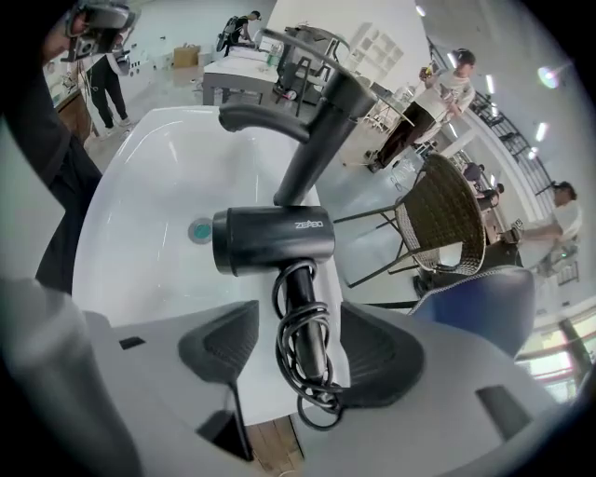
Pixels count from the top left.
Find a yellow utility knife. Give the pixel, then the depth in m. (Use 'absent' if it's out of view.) absent
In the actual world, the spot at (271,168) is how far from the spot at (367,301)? Estimated: 0.96 m.
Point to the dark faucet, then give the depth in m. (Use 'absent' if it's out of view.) (317,140), 0.11 m
